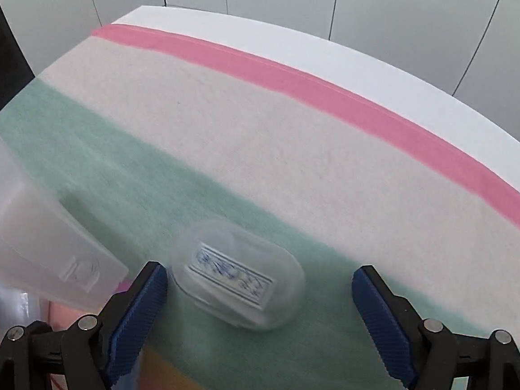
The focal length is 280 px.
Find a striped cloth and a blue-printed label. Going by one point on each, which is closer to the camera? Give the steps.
Striped cloth: at (151, 133), depth ≈ 16.3 cm
Blue-printed label: at (231, 275), depth ≈ 11.0 cm
Depths: 11.0 < 16.3
Closer to the camera: blue-printed label
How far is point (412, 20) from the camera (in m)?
0.604
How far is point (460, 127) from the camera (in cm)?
17.0
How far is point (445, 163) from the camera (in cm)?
15.2
